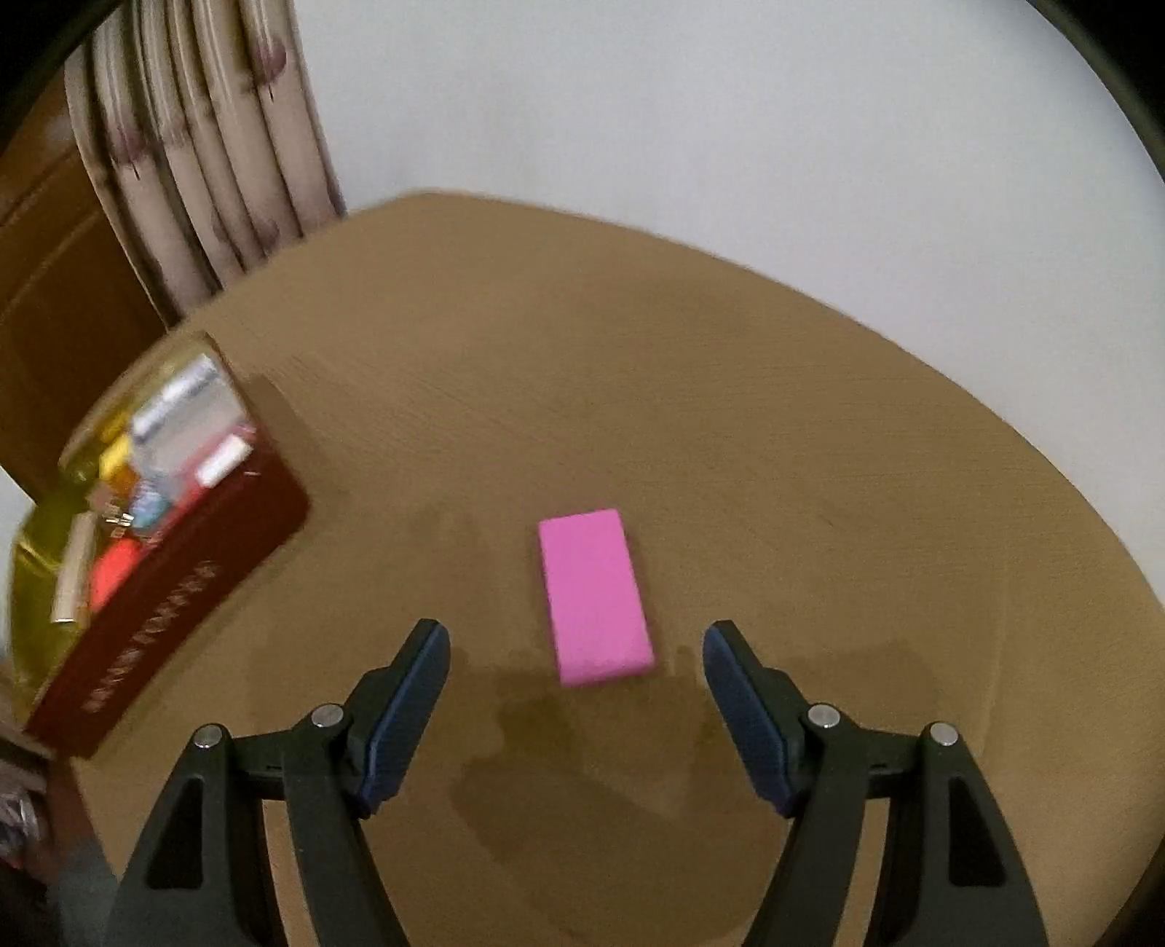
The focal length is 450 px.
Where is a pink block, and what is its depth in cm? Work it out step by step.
Position in the image: (596, 613)
Endpoints: (549, 604), (637, 589)
Size in pixels = √((637 - 549)² + (604 - 589)²) = 89 px
Actual size ≈ 3.1 cm
Depth = focal length · actual size / size in pixels = 450 · 3.1 / 89 = 15.7 cm
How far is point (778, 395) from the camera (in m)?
0.23
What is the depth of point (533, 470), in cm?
20.6
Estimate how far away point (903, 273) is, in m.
0.22
